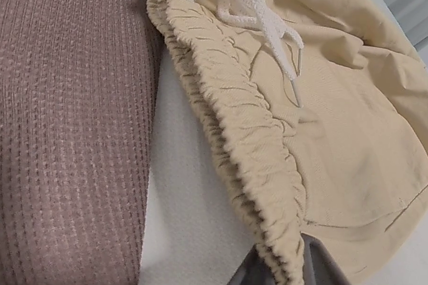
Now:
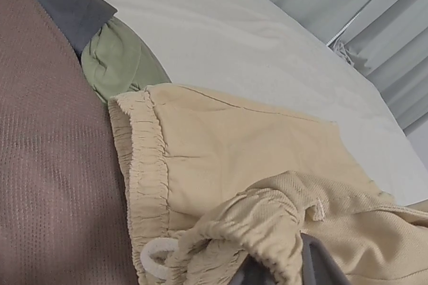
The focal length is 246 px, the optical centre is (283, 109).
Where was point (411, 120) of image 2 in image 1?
[420, 37]
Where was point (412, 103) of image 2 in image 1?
[420, 19]
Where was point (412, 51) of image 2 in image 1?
out of view
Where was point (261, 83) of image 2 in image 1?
out of view
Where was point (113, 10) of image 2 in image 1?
out of view
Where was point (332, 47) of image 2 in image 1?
out of view
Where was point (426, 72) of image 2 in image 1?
out of view
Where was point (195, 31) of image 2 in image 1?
out of view
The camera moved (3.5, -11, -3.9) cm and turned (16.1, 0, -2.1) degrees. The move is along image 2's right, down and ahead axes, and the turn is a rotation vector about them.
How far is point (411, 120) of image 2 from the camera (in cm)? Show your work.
In image 1: (420, 37)
Lens distortion: too large to triangulate
Depth by eye ≈ 208.5 cm
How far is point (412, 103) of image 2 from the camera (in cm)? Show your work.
In image 1: (420, 19)
Lens distortion: too large to triangulate
Depth by eye ≈ 190.6 cm
